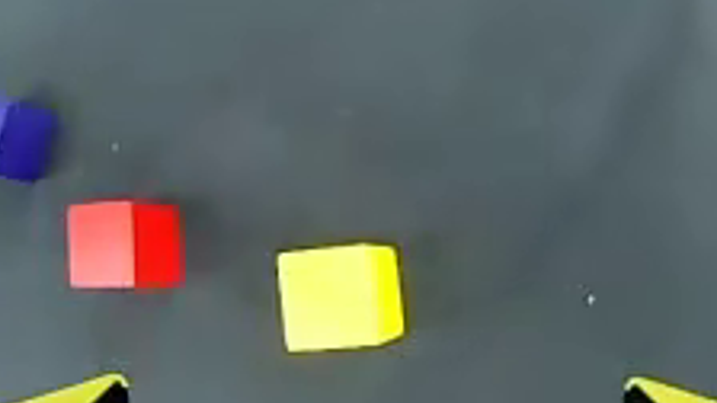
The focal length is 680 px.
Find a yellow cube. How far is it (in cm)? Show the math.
Location: (340, 299)
Edges: (336, 248), (346, 350)
Apparent size = sqrt((346 - 336)^2 + (350 - 248)^2) = 102 px
Physical size ≈ 3.0 cm
Depth = focal length * physical size / apparent size = 680 * 3.0 / 102 = 20.0 cm
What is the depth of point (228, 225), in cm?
24.0
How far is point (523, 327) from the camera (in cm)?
20.6
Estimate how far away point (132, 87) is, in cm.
26.2
